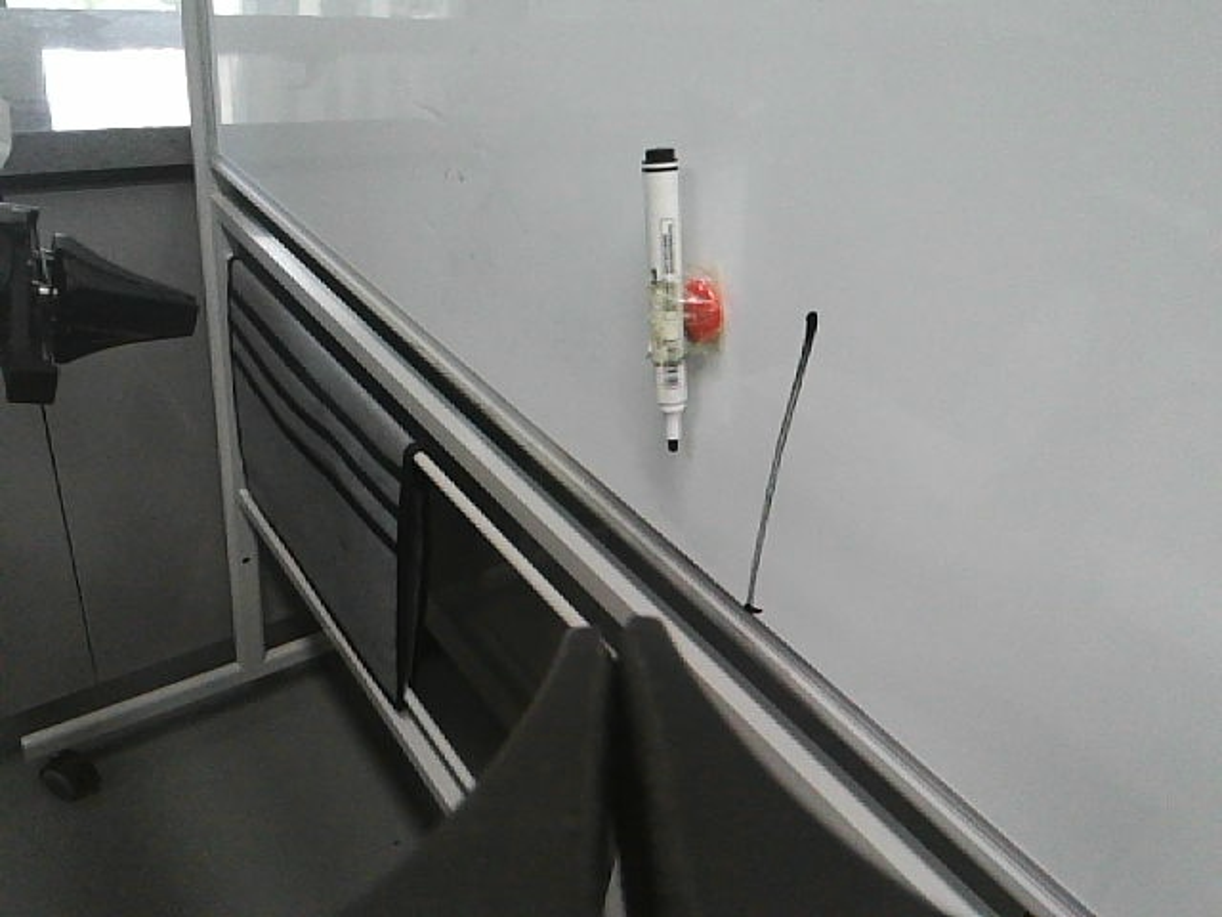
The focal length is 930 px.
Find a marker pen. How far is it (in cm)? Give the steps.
Position in the image: (659, 167)
Endpoints: (660, 149), (671, 451)
Size in the image = sqrt((671 - 660)^2 + (451 - 149)^2) = 302 px
Actual size ≈ 13.8 cm
Depth = focal length * actual size / size in the image = 930 * 13.8 / 302 = 42.5 cm
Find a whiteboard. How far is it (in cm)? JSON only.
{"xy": [982, 182], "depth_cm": 31.0}
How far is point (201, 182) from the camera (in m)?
0.95
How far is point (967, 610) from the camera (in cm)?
35.2
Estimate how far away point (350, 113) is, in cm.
66.7
